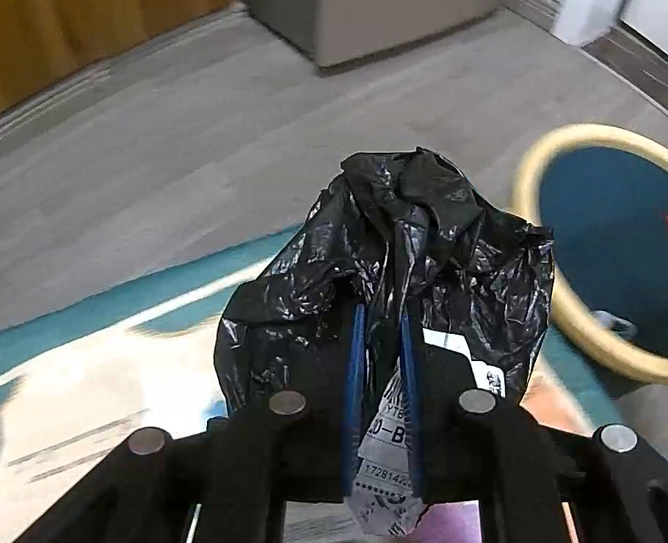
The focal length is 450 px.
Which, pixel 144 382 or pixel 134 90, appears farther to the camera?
pixel 134 90

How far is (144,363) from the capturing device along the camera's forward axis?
0.291 meters

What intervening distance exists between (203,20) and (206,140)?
11.91 inches

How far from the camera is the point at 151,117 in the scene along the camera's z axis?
747 millimetres

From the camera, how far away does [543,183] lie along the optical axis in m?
0.365

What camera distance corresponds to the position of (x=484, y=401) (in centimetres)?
7.7

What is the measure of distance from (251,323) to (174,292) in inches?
8.33

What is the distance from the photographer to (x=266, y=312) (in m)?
0.126

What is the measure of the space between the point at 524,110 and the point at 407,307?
81.7 cm

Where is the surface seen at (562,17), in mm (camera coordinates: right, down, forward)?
(570, -628, 898)

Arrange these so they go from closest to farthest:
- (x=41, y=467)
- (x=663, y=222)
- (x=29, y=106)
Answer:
(x=41, y=467) → (x=663, y=222) → (x=29, y=106)

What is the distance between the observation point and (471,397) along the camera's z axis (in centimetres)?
7.9

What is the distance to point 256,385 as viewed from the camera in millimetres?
121

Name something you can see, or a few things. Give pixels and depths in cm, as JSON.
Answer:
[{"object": "bin", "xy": [636, 359], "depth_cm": 25.3}, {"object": "black bag", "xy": [388, 264], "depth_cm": 12.1}, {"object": "floor", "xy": [167, 139], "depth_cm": 72.0}, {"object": "printed paper label", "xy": [388, 432], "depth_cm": 10.9}]

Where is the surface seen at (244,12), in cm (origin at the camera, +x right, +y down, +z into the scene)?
(-20.7, -54.5, 84.1)

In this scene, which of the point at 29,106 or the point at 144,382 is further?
the point at 29,106

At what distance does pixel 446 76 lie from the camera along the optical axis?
824mm

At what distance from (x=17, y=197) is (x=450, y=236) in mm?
806
